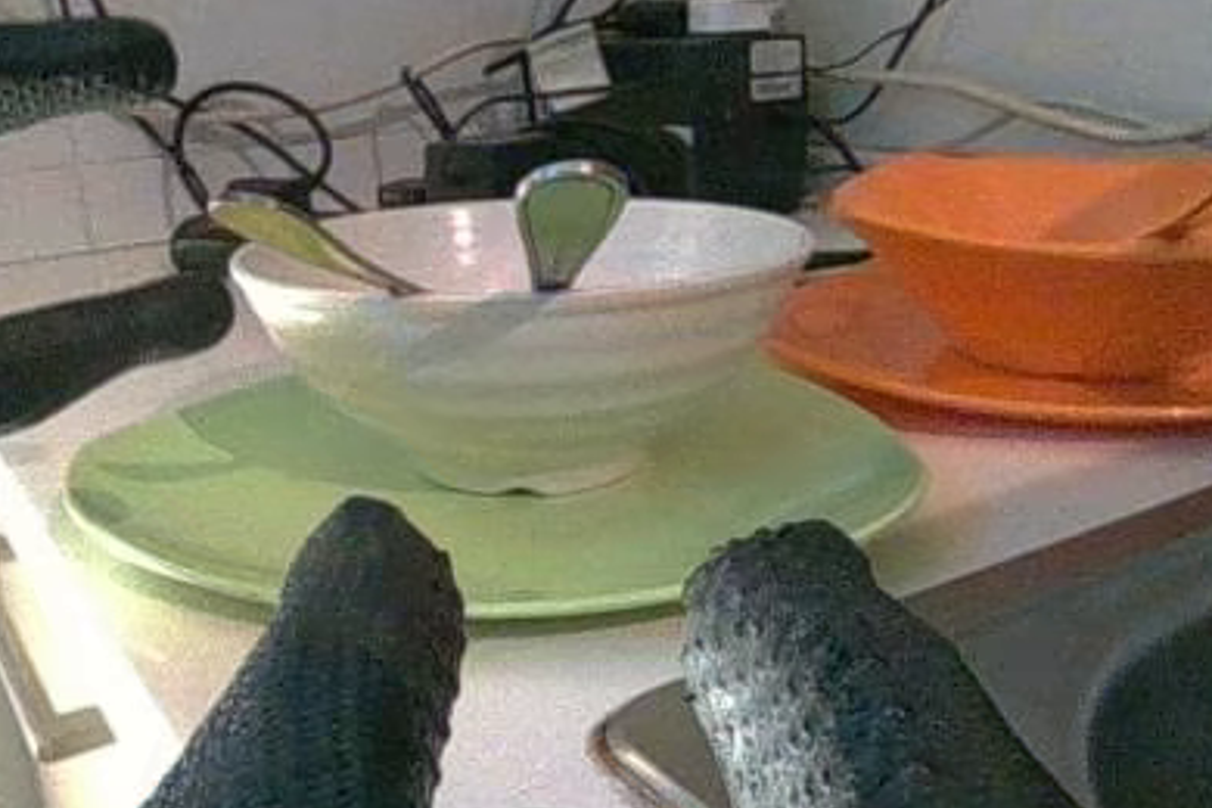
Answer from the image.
The utensil at pixel (x=564, y=200) is at a depth of 246 millimetres.
The orange dish at pixel (x=1123, y=309) is at a depth of 380 millimetres.
To fit around the utensil at pixel (x=564, y=200), the fingers should spread 21 millimetres.
